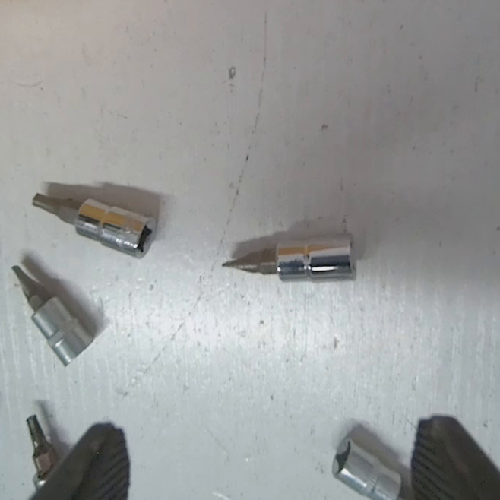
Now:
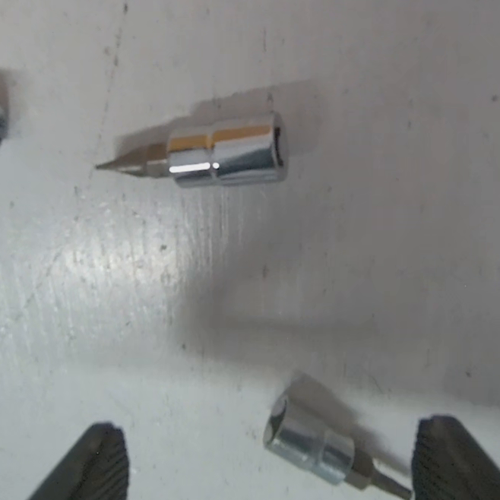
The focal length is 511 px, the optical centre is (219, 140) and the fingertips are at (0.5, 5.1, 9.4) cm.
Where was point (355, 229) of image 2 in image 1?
[402, 314]
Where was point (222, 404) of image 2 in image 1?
[298, 444]
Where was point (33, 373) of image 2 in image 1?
[153, 415]
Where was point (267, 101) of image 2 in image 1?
[341, 223]
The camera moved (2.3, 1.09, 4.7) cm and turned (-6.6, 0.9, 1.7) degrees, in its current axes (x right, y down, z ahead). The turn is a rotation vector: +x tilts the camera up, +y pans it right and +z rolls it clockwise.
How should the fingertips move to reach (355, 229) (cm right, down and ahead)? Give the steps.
Match in image 1: (402, 314)
Lens distortion: small
With the camera's turn undone = (402, 314) rotated by (6.6, -0.9, -1.7) degrees = (392, 245)
Disparity in x = 392 − 355 = 37 px
Pixels from centre = 392 − 219 = 173 px
Depth = (focal length × move right − pixels from centre × move ahead) ÷ disparity = (511 × 2.3 − 173 × 4.7) ÷ 37 = (1175.3 − 813.1) ÷ 37 = 362.2 ÷ 37 = 9.8 cm
Right of the camera = (x − centre x) × depth ÷ focal length = (355 − 219) × 9.8 ÷ 511 = 2.6 cm
Down from the camera = (y − centre y) × depth ÷ focal length = (229 − 140) × 9.8 ÷ 511 = 1.7 cm
Offset = (right, down, depth) − fingertips = (2.6, 1.7, 9.8) − (0.5, 5.1, 9.4) = (2.1, -3.4, 0.4) cm
Between the fingers? no
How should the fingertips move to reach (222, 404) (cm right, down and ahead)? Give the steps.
Match in image 1: (298, 444)
Lens distortion: small
With the camera's turn undone = (298, 444) rotated by (6.6, -0.9, -1.7) degrees = (293, 366)
Disparity in x = 293 − 222 = 71 px
Pixels from centre = 293 − 219 = 74 px
Depth = (focal length × move right − pixels from centre × move ahead) ÷ disparity = (511 × 2.3 − 74 × 4.7) ÷ 71 = (1175.3 − 347.8) ÷ 71 = 827.5 ÷ 71 = 11.7 cm
Right of the camera ≈ 0.1 cm
Down from the camera ≈ 5.6 cm
Offset = (right, down, depth) − fingertips = (0.1, 5.6, 11.7) − (0.5, 5.1, 9.4) = (-0.4, 0.5, 2.3) cm
Between the fingers? no
